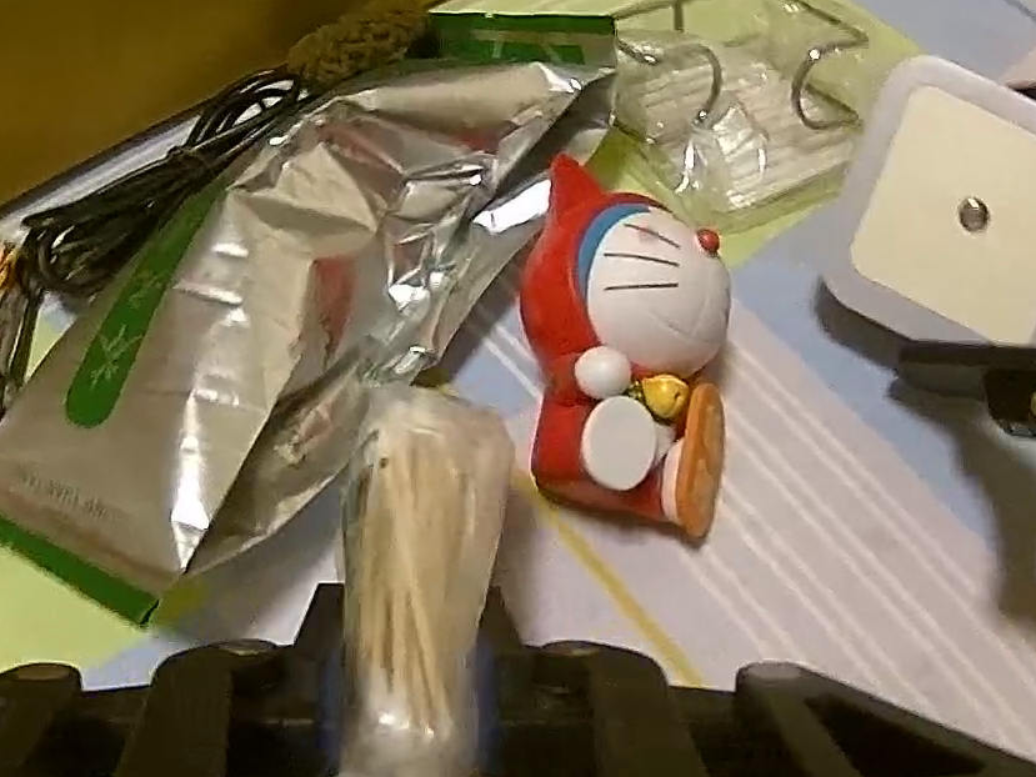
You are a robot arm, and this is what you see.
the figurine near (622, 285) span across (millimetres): 39
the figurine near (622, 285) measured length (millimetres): 66
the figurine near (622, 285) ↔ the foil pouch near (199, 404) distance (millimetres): 84
